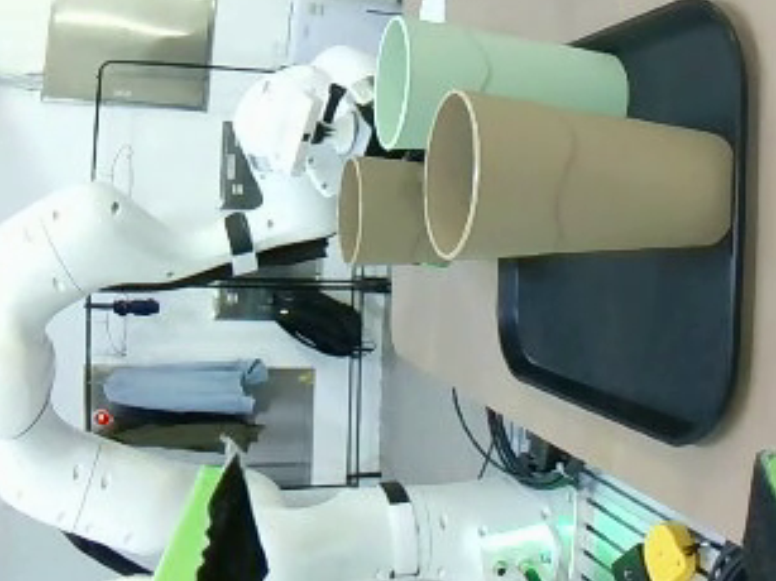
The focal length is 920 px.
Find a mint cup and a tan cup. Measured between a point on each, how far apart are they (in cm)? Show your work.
Mint cup: pixel (430, 61), depth: about 54.6 cm
Tan cup: pixel (532, 178), depth: about 43.4 cm
Difference in the image plane: about 9.4 cm
Depth difference = 54.6 - 43.4 = 11.2 cm
Total distance = sqrt(difference in the image plane^2 + depth difference^2) = sqrt(9.4^2 + 11.2^2) = 14.6 cm
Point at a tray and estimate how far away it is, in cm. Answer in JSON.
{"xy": [625, 334], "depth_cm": 60.6}
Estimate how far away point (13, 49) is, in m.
3.83
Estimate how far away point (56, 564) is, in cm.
393.1
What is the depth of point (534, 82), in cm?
57.7
